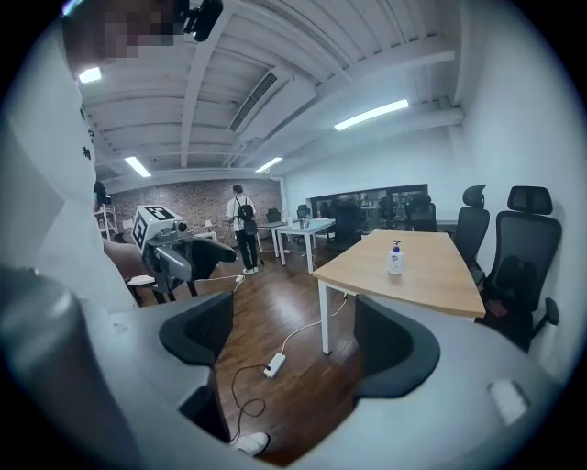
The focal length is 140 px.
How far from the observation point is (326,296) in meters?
0.71

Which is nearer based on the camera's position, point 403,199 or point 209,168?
point 403,199

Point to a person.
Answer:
(239,223)

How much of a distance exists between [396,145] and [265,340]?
3672mm

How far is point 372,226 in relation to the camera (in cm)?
307.6

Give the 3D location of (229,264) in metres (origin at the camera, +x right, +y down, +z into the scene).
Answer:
(-1.368, 0.676, 2.739)

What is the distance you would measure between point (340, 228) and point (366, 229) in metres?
1.42

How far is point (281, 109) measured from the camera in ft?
5.04

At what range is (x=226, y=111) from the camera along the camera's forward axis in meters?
1.67

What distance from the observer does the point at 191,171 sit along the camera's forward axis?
280.9 centimetres

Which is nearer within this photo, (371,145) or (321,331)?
(321,331)

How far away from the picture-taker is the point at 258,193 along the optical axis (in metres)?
4.37

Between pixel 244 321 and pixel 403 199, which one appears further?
pixel 403 199

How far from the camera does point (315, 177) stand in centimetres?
374.0

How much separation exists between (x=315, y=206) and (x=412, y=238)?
3.28 metres

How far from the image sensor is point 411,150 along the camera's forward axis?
195.7 centimetres

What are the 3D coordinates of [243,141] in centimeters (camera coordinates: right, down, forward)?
(-95.2, -170.1, 223.8)

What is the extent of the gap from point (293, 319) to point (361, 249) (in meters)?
0.92

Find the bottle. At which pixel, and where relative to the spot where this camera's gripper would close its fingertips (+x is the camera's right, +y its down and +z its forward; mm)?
(394,260), offset (468, 73, 445)
